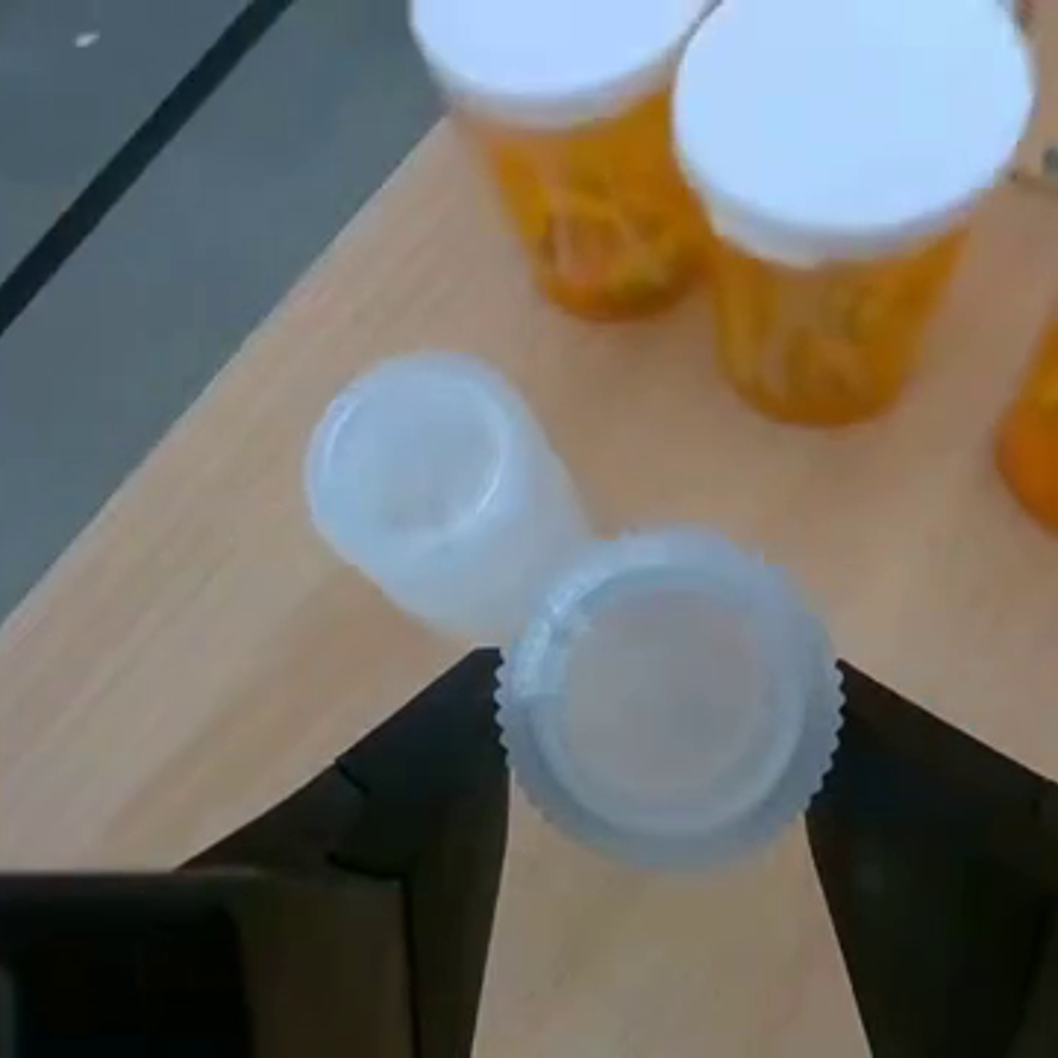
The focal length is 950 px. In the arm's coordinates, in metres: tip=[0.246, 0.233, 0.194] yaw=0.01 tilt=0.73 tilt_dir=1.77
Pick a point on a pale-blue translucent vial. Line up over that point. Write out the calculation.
Pale-blue translucent vial: pixel (665, 697)
Spot straight below the gripper: (666, 703)
Error right in the picture ≈ 0.002 m
Error up in the picture ≈ -0.004 m
Picture right, in the arm's axes = (cos(yaw), sin(yaw)) = (cos(0.01), sin(0.01)) = (1.000, 0.010)
Picture up, in the arm's axes = (-sin(yaw), cos(yaw)) = (-0.010, 1.000)
Move = error right × picture right + error up × picture up = 0.002 × (1.000, 0.010) + (-0.004) × (-0.010, 1.000) = (0.002, -0.004) m
New position = tip + move = (0.246, 0.233) + (0.002, -0.004) = (0.248, 0.229) m
Length of the move = √(0.002² + (-0.004)²) = 0.004 m
Lined up already (within 0.02 m)? 0.004 < 0.02, so yes
